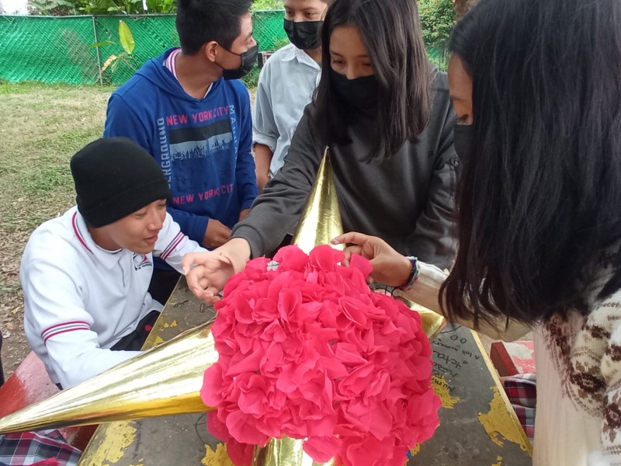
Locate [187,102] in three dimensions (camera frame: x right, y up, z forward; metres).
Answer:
(-0.47, 0.50, 1.75)

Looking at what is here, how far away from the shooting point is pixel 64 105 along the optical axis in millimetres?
7285

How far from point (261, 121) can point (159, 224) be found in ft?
3.13

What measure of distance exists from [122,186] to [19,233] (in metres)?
2.89

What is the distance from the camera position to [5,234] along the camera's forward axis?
354 cm

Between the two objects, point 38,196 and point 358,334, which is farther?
point 38,196

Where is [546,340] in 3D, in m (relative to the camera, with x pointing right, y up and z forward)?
(0.42, -0.19, 0.82)

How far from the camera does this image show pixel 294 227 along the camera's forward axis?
1347 millimetres

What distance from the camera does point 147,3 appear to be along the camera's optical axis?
9.55 metres

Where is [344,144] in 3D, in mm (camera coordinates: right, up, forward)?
(104, 275, 1412)

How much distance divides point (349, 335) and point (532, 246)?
300mm

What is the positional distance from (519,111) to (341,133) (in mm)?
792

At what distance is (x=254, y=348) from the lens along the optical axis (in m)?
0.70

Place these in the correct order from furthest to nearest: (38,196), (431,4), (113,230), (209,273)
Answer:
(431,4) → (38,196) → (113,230) → (209,273)

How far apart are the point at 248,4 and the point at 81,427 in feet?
5.18

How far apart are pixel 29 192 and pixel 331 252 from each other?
170 inches

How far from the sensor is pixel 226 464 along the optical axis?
0.96m

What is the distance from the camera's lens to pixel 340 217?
1180mm

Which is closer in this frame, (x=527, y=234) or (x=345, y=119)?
(x=527, y=234)

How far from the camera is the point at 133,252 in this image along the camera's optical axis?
1415mm

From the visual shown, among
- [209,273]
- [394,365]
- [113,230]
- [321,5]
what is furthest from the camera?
[321,5]

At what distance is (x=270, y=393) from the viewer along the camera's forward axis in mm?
664

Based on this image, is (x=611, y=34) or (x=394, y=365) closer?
(x=611, y=34)
